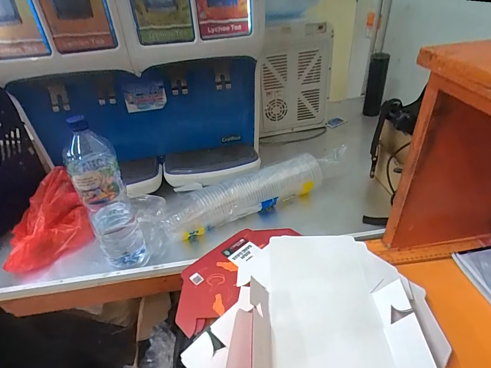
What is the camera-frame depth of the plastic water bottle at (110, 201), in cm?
61.3
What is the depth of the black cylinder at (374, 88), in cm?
112.0
